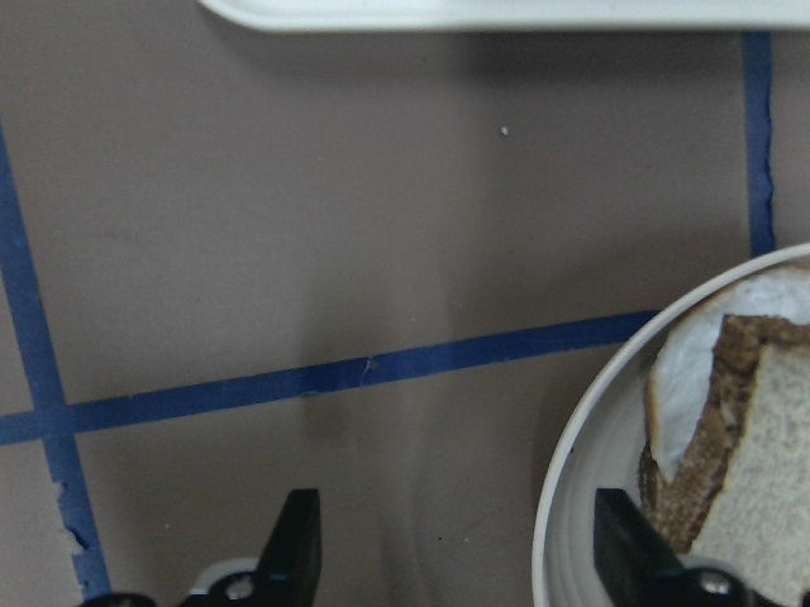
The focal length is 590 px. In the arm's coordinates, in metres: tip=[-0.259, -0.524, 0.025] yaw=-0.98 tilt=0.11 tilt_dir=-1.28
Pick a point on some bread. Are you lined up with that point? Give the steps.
Bread: pixel (760, 481)
Going straight down, the gripper lands at: (433, 458)
Error right in the image: about 0.081 m
Error up in the image: about 0.009 m, ignoring height (the point only appears below the landing spot because of the viewpoint)
Image right, in the arm's axes = (cos(yaw), sin(yaw)) = (cos(-0.98), sin(-0.98)) = (0.557, -0.830)
Image up, in the arm's axes = (-sin(yaw), cos(yaw)) = (0.830, 0.557)
Move = error right * image right + error up * image up = 0.081 * (0.557, -0.830) + 0.009 * (0.830, 0.557) = (0.053, -0.062) m
Goal = tip + move = (-0.259, -0.524) + (0.053, -0.062) = (-0.206, -0.586) m
Distance to move = sqrt(0.053^2 + (-0.062)^2) = 0.082 m
Lined up (within 0.02 m)? 0.082 >= 0.02, so no
